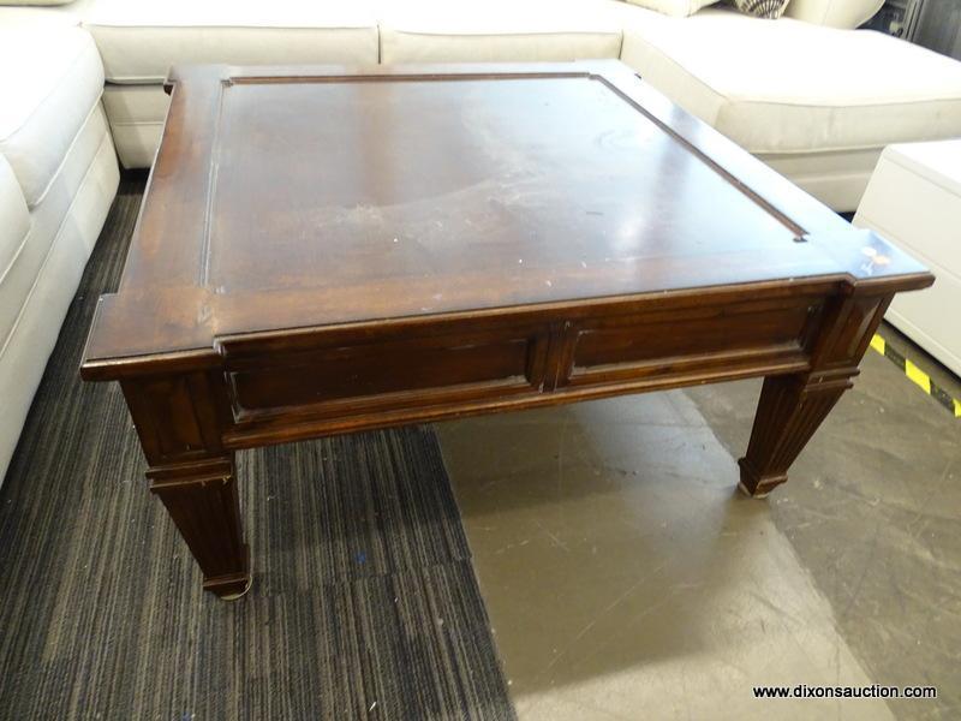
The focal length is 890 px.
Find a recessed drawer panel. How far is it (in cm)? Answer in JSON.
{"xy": [388, 374], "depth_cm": 128.5}
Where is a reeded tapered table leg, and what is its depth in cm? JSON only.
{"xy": [807, 391], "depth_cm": 150.8}
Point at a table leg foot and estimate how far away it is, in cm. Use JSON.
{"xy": [208, 520], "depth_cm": 136.1}
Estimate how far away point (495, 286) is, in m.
1.262
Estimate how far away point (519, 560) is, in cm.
159.2
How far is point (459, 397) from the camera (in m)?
1.344
